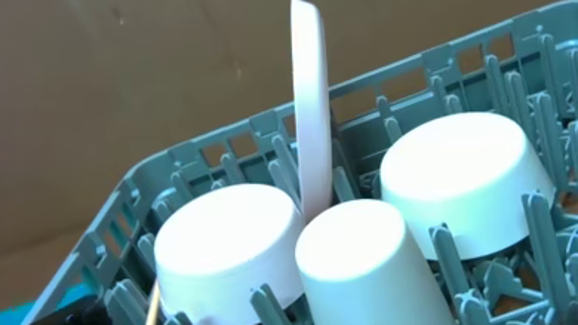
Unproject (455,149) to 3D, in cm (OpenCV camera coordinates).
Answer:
(10.7, -0.9, 29.9)

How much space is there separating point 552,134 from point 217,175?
1.098ft

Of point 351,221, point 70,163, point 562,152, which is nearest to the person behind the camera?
point 351,221

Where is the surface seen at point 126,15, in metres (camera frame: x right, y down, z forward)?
(-0.189, -0.173, 0.581)

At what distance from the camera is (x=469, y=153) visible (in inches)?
11.35

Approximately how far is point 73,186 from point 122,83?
180 millimetres

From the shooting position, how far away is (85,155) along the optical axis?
67.9cm

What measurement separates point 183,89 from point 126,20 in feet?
0.337

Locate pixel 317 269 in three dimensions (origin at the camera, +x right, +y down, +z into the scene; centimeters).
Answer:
(1.4, 4.8, 22.1)

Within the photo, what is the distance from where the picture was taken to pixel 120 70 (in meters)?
0.615

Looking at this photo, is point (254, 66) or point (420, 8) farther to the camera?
point (254, 66)

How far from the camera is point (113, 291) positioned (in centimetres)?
38.3

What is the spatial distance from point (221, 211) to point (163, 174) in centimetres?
19.9

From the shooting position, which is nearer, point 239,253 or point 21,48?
point 239,253

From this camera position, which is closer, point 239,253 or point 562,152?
point 239,253

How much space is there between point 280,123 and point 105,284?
217 millimetres

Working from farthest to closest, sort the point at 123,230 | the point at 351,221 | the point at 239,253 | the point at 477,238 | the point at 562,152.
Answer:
1. the point at 123,230
2. the point at 562,152
3. the point at 239,253
4. the point at 477,238
5. the point at 351,221

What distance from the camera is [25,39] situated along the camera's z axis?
60.8 cm

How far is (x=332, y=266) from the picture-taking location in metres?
0.218

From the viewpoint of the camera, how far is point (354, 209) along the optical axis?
24.6 centimetres

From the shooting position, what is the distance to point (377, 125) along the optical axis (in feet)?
1.610

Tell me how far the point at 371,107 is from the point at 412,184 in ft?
0.732

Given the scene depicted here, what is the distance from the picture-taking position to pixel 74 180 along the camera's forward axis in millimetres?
699
